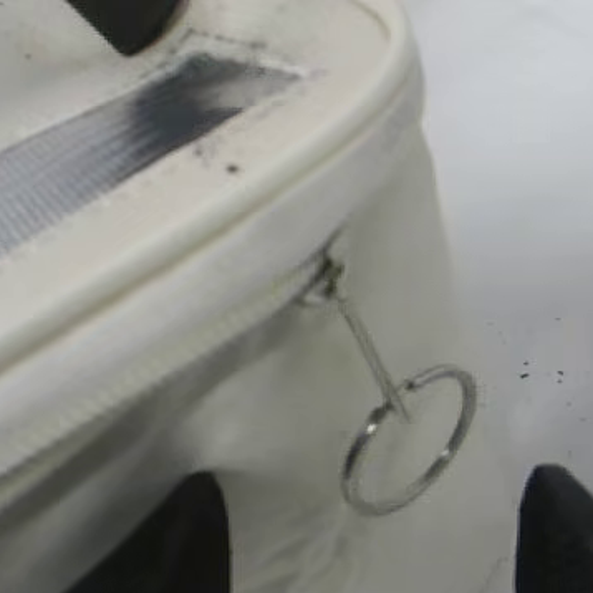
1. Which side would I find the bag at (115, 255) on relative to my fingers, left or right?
Left
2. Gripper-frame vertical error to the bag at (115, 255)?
Up: 44 millimeters
